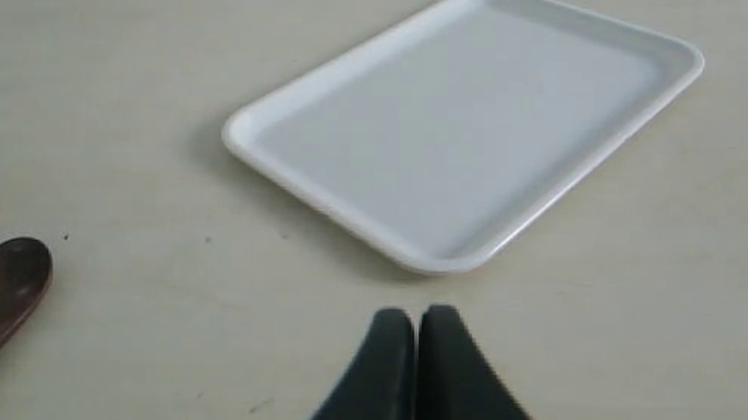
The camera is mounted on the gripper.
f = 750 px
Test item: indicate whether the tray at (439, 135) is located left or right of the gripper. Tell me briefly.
Right for the tray at (439, 135).

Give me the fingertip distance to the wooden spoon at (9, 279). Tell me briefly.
About 0.297 meters straight-line.

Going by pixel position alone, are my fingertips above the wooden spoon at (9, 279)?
Nope.

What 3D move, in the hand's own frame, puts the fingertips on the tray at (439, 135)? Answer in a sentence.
Measured from the fingertips in the gripper frame, the tray at (439, 135) lies 0.015 meters to the right, 0.066 meters down and 0.310 meters forward.

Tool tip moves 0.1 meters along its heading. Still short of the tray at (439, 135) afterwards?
Yep.

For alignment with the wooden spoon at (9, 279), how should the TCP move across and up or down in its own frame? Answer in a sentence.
Move 0.187 meters to the left and 0.102 meters down.

